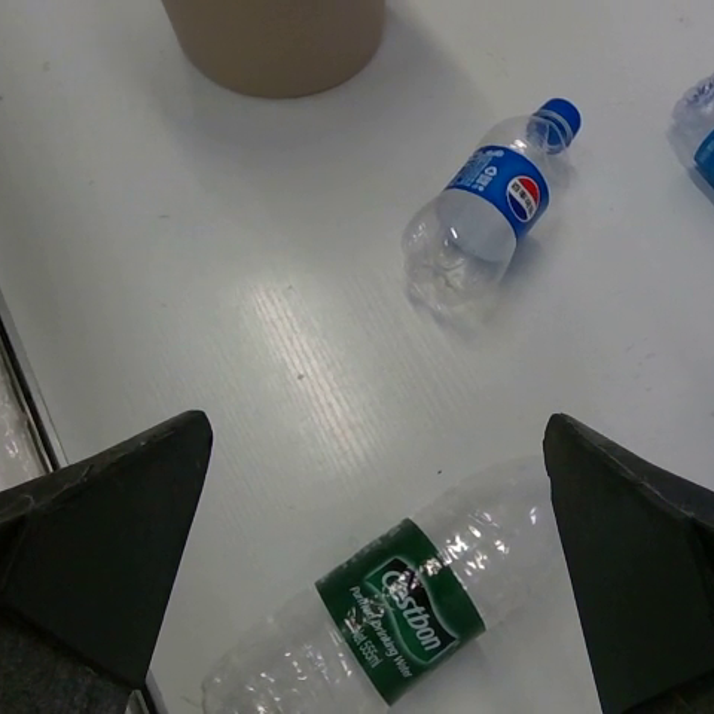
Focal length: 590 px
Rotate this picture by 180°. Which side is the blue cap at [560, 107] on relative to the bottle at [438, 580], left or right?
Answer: Left.
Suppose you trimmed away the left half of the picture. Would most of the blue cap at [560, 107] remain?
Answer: Yes.
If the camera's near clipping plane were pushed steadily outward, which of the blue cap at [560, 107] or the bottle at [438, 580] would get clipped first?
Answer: The bottle.
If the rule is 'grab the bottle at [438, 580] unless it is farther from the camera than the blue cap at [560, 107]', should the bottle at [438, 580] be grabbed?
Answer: Yes.
